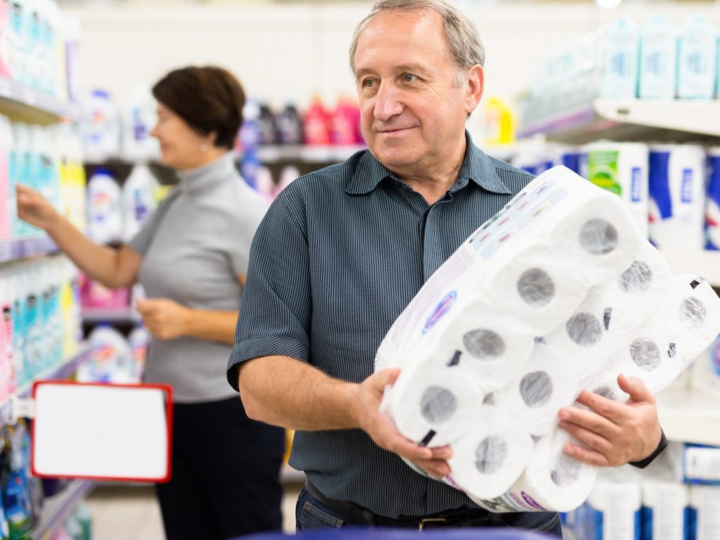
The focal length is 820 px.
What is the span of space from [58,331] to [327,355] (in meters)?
1.72

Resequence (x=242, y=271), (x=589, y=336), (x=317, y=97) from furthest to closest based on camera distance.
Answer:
(x=317, y=97)
(x=242, y=271)
(x=589, y=336)

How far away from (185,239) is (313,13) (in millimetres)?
3848

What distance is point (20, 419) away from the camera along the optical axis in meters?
2.70

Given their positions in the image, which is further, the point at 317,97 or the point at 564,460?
the point at 317,97

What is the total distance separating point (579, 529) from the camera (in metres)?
2.67

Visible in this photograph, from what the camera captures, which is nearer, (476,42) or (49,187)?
(476,42)

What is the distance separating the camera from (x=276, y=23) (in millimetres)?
5922

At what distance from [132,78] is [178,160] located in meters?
3.59

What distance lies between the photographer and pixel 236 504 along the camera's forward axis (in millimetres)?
2490

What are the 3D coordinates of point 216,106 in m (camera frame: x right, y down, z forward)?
(-0.45, -0.51, 2.58)

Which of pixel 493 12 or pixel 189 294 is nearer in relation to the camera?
pixel 189 294

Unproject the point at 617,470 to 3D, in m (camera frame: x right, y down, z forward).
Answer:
(0.81, 0.63, 2.56)

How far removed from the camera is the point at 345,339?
1.44 meters

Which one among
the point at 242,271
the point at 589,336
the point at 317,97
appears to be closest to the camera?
the point at 589,336

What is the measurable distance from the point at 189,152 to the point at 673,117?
1.46 m

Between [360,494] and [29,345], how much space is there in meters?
1.48

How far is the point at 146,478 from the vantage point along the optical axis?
2.21 metres

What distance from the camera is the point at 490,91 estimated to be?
5.85m

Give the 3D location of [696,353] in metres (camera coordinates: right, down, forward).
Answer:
(0.53, 0.13, 1.28)

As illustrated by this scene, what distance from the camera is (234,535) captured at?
254 cm

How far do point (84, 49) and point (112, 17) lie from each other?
0.97 feet

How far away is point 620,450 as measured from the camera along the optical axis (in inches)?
47.6
